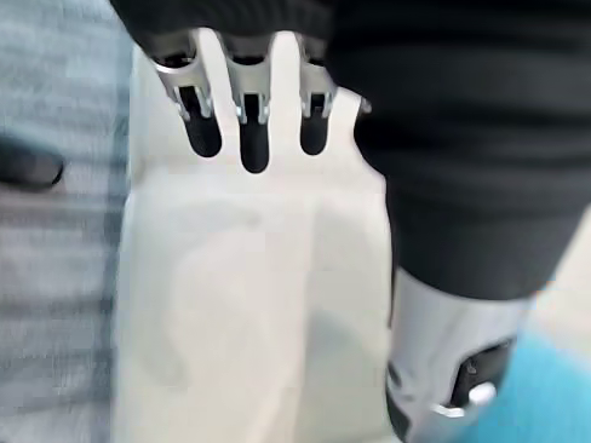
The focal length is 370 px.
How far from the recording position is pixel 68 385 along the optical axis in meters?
0.508

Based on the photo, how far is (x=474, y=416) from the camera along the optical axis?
0.239 feet

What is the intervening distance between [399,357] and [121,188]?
55.8cm

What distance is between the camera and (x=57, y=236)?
51.0 cm

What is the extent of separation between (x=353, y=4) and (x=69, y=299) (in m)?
0.580

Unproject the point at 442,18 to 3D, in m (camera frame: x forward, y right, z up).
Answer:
(0.047, 0.019, 0.026)

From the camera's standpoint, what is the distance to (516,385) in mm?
132

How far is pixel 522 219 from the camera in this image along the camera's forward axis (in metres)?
0.055

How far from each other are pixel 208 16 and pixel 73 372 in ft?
1.919

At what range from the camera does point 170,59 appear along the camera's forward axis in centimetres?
11.3

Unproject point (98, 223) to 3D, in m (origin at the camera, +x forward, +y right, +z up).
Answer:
(0.535, -0.286, -0.002)

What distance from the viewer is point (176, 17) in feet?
0.239

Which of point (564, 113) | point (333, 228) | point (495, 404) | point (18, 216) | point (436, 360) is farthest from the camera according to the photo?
point (18, 216)

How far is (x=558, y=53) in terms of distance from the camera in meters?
0.046

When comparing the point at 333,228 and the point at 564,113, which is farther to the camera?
the point at 333,228

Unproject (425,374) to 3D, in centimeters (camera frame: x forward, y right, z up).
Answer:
(7.1, 2.5, -3.0)

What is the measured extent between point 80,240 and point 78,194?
0.216 ft

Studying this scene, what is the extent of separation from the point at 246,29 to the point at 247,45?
0.126 ft

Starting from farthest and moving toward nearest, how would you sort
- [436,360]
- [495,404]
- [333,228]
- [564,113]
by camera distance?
[333,228] → [495,404] → [436,360] → [564,113]

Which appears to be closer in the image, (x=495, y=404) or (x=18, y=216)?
(x=495, y=404)

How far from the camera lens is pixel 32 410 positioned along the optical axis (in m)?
0.488

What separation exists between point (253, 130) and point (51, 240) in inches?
18.81
